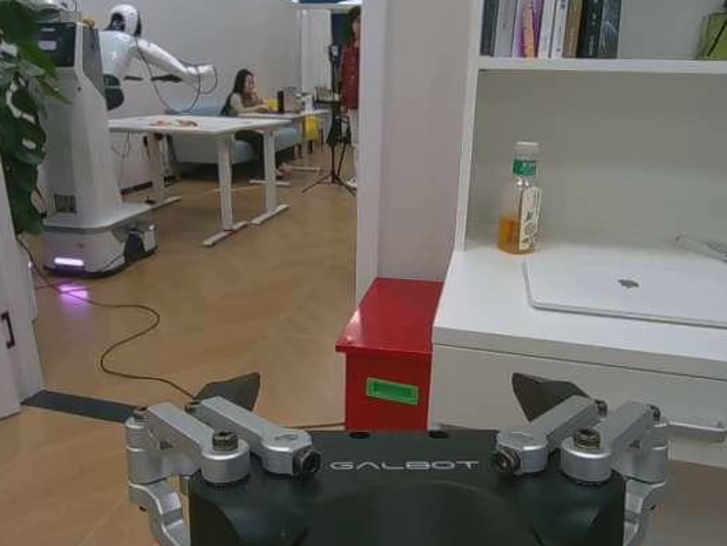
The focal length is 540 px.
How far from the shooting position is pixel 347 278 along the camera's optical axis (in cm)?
296.6

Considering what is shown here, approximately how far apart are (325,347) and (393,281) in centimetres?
99.1

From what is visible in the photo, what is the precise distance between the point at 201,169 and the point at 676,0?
208.80 inches

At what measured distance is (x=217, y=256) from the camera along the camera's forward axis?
3.265 metres

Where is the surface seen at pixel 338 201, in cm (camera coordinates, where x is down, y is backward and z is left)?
(-63.0, -472.4, 21.5)

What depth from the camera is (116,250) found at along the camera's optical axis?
2908 mm

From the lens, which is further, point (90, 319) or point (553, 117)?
point (90, 319)

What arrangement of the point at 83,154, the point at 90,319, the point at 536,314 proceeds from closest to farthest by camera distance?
the point at 536,314
the point at 90,319
the point at 83,154

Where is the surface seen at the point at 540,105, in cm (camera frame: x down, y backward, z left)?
(-34.9, -111.2, -36.9)

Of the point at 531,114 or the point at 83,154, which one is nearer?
the point at 531,114

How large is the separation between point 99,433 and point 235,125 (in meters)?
2.496

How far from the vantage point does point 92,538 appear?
130.1cm

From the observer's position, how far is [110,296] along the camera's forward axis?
2665 mm

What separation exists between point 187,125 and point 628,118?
306.4 cm

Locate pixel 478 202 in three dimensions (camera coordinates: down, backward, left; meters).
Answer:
(-0.158, -1.208, -0.259)

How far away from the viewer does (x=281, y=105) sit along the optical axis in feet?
16.658

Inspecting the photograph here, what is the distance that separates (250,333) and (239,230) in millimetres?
1640

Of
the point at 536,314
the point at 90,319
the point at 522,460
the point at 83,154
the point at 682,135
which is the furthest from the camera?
the point at 83,154

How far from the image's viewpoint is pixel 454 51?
3.688 ft

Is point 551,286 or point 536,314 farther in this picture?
point 551,286

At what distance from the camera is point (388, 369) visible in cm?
96.2

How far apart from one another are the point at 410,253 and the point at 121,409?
1.137 meters

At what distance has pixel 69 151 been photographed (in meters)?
2.690
